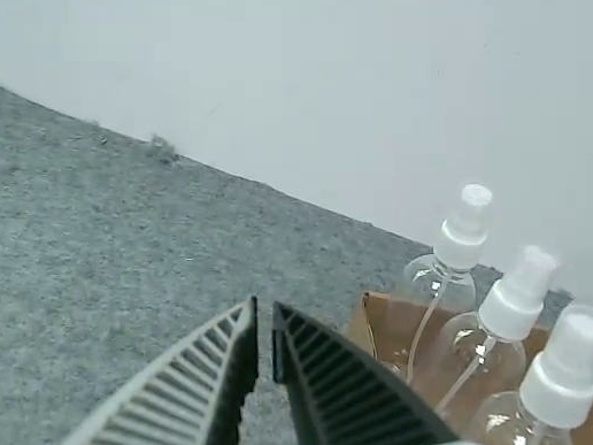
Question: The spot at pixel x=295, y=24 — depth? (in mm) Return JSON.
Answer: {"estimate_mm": 442}

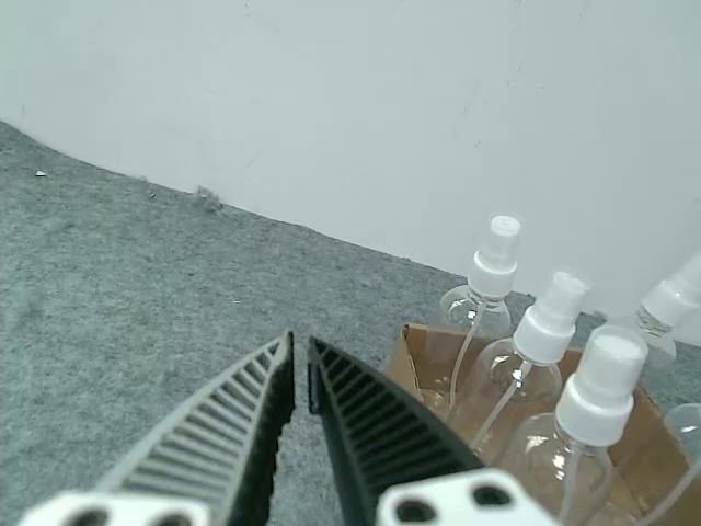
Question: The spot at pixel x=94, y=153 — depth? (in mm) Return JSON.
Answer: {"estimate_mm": 502}

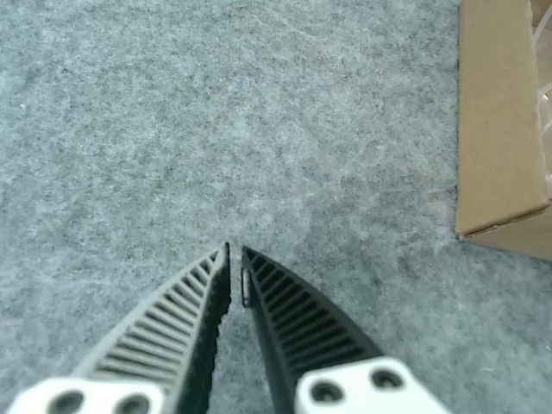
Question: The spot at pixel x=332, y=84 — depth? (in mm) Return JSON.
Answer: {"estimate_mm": 201}

